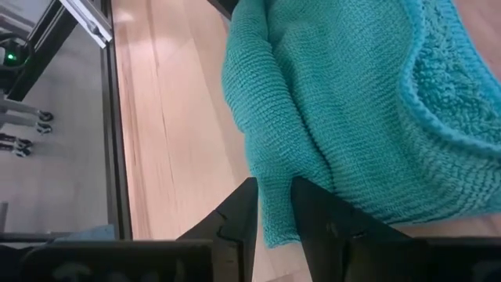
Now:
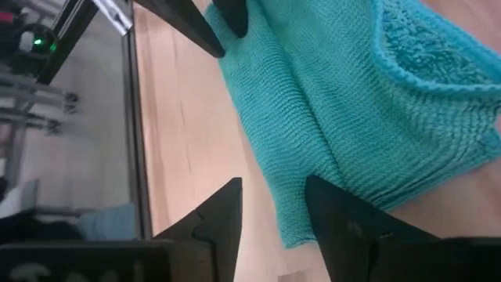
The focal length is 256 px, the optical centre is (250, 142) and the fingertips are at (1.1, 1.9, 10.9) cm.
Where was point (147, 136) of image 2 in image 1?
[127, 150]
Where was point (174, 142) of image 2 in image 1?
[155, 153]
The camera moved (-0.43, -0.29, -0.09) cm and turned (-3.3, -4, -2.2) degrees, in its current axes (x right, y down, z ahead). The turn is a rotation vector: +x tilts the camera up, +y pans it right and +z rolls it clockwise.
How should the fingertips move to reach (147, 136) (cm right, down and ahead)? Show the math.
Same point in image 1: (127, 150)
Lens distortion: small
Corrected for the turn = (127, 150) rotated by (3.3, 4, 2.2) degrees = (148, 131)
Shift in y = 131 - 136 = -5 px, too small to triangulate
Depth by eye ≈ 19.0 cm
Right of the camera = (x - centre x) * depth / focal length = (147 - 250) * 19.0 / 256 = -7.6 cm
Down from the camera = (y - centre y) * depth / focal length = (136 - 142) * 19.0 / 256 = -0.4 cm
Offset = (right, down, depth) - fingertips = (-7.6, -0.4, 19.0) - (1.1, 1.9, 10.9) = (-8.7, -2.3, 8.1) cm
If I closed now, would that point be between the fingertips? no
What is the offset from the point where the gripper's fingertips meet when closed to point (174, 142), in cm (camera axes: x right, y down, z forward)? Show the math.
Same point in image 1: (155, 153)
Lens distortion: small
Corrected for the turn = (155, 153) rotated by (3.3, 4, 2.2) degrees = (175, 135)
Shift in y = 135 - 142 = -7 px, too small to triangulate
Depth by eye ≈ 17.0 cm
Right of the camera = (x - centre x) * depth / focal length = (174 - 250) * 17.0 / 256 = -5.0 cm
Down from the camera = (y - centre y) * depth / focal length = (142 - 142) * 17.0 / 256 = 0.0 cm
Offset = (right, down, depth) - fingertips = (-5.0, 0.0, 17.0) - (1.1, 1.9, 10.9) = (-6.1, -1.9, 6.1) cm
If I closed now, would that point be between the fingertips? no
